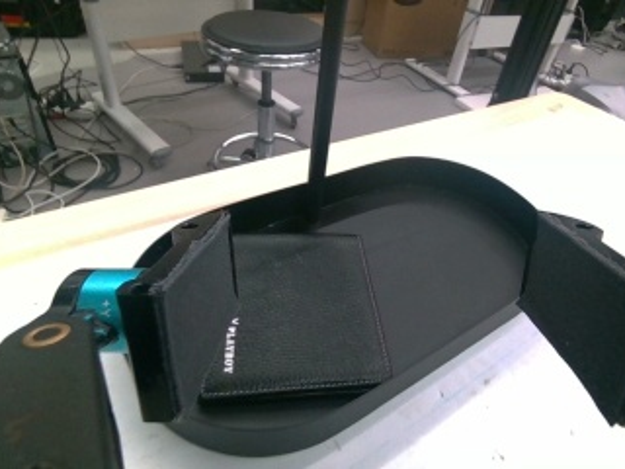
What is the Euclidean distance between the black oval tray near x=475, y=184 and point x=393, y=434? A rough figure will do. 22 centimeters
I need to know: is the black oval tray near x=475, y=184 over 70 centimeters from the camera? no
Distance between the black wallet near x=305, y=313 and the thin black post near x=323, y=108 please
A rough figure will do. 12 centimeters
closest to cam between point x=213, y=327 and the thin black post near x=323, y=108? point x=213, y=327
